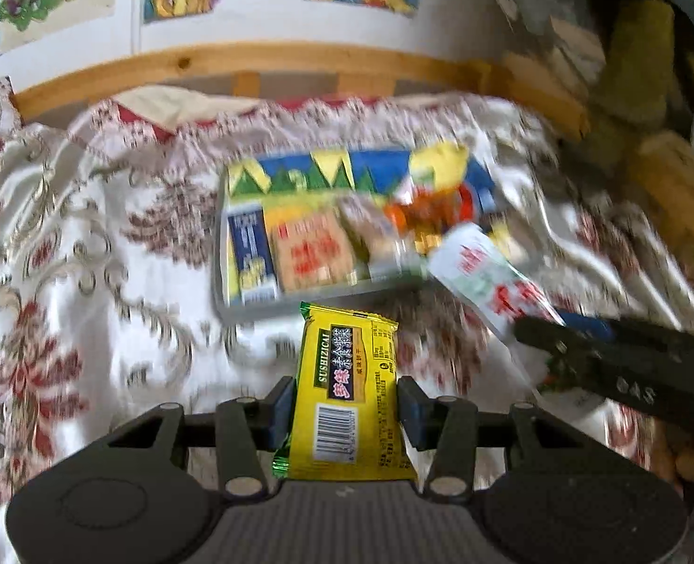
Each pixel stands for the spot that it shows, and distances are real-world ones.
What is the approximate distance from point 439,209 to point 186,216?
0.311m

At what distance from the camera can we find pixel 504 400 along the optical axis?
0.266 meters

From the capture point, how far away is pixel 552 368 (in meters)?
0.188

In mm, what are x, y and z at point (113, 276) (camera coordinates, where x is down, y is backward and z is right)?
(-10, -306, -245)

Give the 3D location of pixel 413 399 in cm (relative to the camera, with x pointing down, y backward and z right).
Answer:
(4.1, -11.5, 2.3)

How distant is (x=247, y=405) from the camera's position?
0.322 feet

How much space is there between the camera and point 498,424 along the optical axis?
0.299 feet

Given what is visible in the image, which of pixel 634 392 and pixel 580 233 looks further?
pixel 580 233

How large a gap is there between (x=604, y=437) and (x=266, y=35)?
2.517 ft

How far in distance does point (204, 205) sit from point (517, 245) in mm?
402

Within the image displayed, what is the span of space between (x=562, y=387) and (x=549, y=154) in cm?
42.0

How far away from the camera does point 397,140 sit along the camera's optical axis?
0.542m

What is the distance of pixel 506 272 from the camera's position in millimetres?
202

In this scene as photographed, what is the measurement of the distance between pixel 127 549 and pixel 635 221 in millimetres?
561

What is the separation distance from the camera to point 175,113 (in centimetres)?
45.7

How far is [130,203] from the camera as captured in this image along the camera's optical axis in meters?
0.409

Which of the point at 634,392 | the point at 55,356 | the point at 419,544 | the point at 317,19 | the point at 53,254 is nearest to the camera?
the point at 419,544

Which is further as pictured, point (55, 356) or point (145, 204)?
point (145, 204)

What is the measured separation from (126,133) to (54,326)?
301 mm

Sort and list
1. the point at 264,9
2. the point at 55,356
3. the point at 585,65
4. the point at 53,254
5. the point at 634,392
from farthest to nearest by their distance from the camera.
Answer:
the point at 264,9 → the point at 585,65 → the point at 53,254 → the point at 55,356 → the point at 634,392

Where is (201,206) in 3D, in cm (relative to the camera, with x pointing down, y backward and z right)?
(-10.2, -42.3, -19.1)

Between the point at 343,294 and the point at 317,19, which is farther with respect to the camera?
the point at 317,19

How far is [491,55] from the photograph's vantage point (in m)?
0.662
